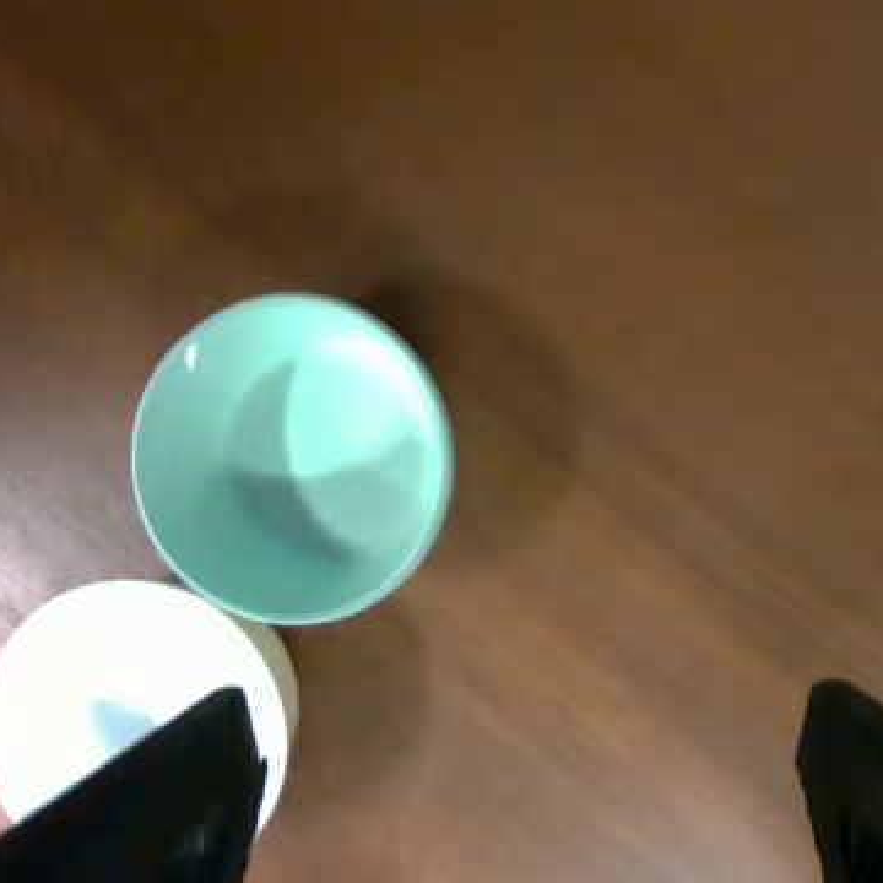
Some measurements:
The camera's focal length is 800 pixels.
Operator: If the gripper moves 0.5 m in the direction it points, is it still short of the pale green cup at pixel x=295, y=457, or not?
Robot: Nope
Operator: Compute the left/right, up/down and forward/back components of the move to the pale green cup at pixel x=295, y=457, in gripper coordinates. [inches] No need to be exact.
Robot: Move 4 in left, 3 in down and 9 in forward.
